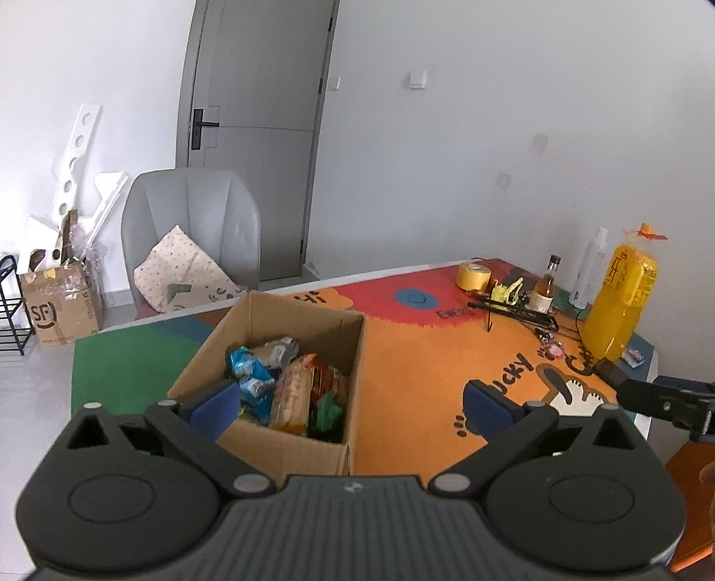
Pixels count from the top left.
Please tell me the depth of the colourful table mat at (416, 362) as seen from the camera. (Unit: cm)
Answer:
Around 51.6 cm.
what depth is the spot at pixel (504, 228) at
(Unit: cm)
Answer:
Around 113.2 cm.
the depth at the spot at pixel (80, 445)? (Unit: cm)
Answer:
Around 6.1 cm.
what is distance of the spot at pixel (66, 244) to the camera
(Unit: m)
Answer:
Around 1.198 m.
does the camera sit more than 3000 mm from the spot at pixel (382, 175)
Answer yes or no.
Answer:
No.
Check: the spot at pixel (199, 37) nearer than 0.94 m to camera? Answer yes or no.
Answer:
No.
